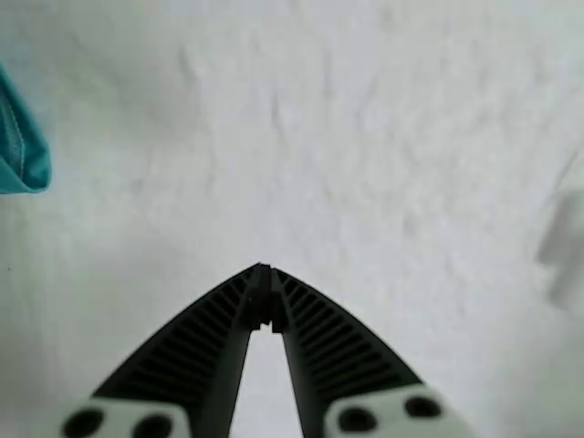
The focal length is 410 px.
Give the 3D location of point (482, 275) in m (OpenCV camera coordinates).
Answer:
(0.091, 0.027, 0.197)

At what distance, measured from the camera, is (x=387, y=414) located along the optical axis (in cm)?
7.3

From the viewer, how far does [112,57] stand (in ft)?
0.506

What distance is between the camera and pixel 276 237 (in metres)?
0.187

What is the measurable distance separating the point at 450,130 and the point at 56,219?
0.171m

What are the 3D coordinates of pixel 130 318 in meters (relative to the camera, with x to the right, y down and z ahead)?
(-0.079, 0.049, 0.203)

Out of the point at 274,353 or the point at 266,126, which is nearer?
the point at 266,126

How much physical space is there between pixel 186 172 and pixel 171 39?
5.1cm

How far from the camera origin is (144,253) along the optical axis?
7.41 inches

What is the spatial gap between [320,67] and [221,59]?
3.8 centimetres

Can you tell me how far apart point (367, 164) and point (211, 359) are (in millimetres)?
109

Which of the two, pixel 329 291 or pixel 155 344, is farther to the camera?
pixel 329 291

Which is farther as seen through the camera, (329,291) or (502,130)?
(329,291)

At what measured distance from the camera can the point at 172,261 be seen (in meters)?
0.190

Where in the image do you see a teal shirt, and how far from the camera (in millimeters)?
[18,151], 158 millimeters

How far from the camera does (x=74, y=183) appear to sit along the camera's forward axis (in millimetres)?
174

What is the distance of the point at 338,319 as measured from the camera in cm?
10.5

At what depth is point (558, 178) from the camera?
0.177 meters
